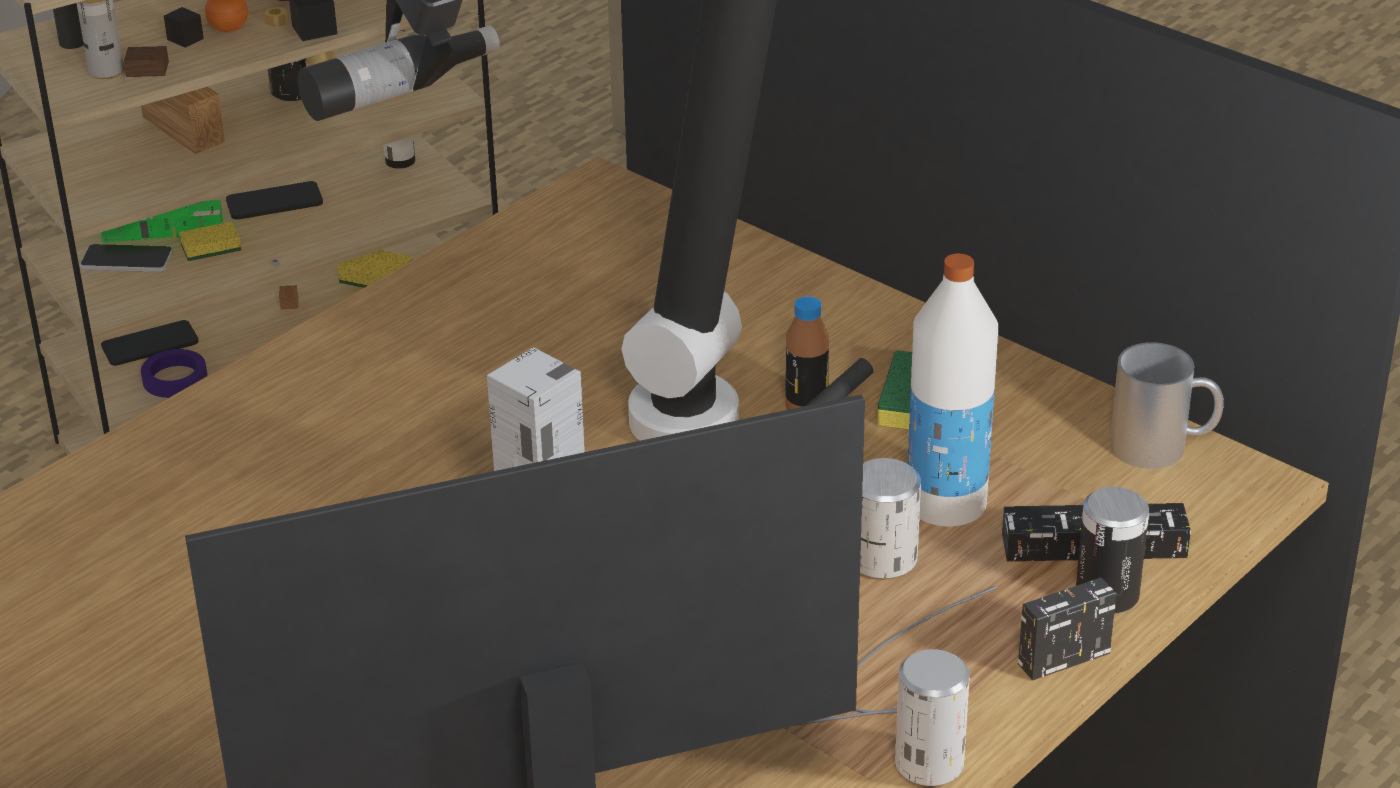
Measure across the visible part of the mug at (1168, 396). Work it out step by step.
Real size ~ 13.4 cm
Endpoints: (1162, 467), (1174, 346)
Size in pixels = sqrt((1174 - 1162)**2 + (467 - 346)**2) = 122 px
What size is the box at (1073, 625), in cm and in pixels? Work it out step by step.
Real size ~ 10.1 cm
Endpoints: (1019, 645), (1113, 612)
Size in pixels = sqrt((1113 - 1019)**2 + (645 - 612)**2) = 100 px
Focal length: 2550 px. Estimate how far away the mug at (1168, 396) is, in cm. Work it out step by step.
Distance from the camera = focal length * real size / size in pixels = 2550 * 13.4 / 122 = 280.1 cm
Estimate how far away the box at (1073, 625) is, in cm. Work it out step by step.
Distance from the camera = focal length * real size / size in pixels = 2550 * 10.1 / 100 = 257.6 cm
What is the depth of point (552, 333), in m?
3.064
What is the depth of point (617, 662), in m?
2.175
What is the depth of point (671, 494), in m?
2.090
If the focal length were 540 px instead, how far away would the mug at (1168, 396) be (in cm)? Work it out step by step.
Distance from the camera = focal length * real size / size in pixels = 540 * 13.4 / 122 = 59.3 cm
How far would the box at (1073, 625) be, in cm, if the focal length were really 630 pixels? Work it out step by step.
Distance from the camera = focal length * real size / size in pixels = 630 * 10.1 / 100 = 63.6 cm
